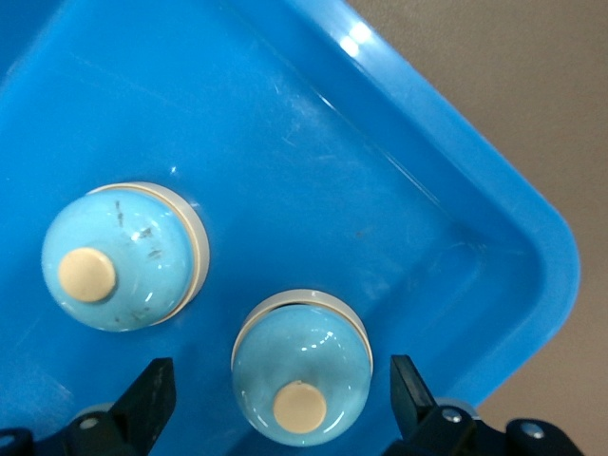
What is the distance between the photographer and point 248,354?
15.0 cm

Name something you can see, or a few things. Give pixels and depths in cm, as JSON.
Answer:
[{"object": "bell", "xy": [302, 379], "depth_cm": 14.3}]

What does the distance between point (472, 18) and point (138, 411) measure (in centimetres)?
20.1

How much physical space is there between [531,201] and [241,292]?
0.423 ft

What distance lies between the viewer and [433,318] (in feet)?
0.561

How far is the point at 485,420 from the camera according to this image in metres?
0.186

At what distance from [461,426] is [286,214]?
0.107 metres

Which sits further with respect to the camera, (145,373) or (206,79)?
(206,79)

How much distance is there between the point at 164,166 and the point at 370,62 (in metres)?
0.101

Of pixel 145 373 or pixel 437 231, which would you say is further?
pixel 437 231

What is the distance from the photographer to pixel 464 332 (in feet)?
0.521

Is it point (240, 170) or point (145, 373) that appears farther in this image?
point (240, 170)

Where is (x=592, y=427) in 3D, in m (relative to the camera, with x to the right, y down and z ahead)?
(0.145, 0.101, 0.185)

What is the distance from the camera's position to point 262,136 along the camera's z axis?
165mm

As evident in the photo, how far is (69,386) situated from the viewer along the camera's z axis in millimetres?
185

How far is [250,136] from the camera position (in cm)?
16.5

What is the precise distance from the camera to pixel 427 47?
16.1 cm

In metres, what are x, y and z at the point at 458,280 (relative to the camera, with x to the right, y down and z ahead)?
(0.070, 0.024, 0.169)
